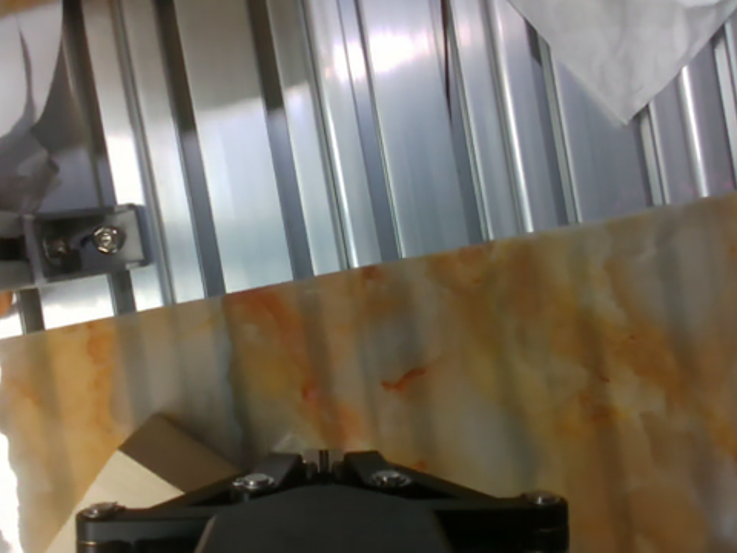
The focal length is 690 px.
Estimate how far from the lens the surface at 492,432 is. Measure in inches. 12.3 inches
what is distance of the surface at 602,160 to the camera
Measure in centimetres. 31.3 centimetres
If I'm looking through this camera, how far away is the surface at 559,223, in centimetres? 31.3 centimetres
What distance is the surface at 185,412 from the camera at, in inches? 11.9 inches
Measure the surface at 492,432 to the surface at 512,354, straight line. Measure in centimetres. 3.6 centimetres
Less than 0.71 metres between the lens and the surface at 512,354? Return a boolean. True
